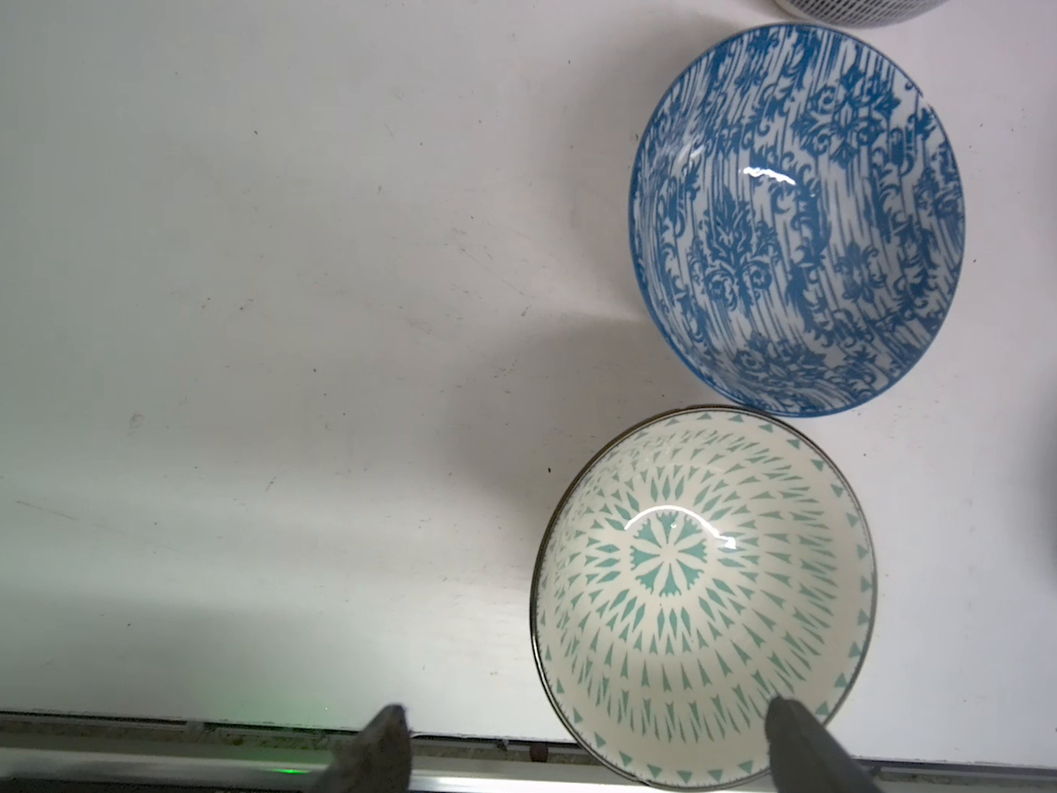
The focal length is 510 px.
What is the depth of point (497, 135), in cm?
20.4
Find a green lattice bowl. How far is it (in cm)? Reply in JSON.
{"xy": [704, 570], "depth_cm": 22.1}
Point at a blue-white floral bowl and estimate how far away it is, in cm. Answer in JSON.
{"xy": [796, 182], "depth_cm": 20.7}
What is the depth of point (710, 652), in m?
0.210
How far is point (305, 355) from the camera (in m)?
0.198
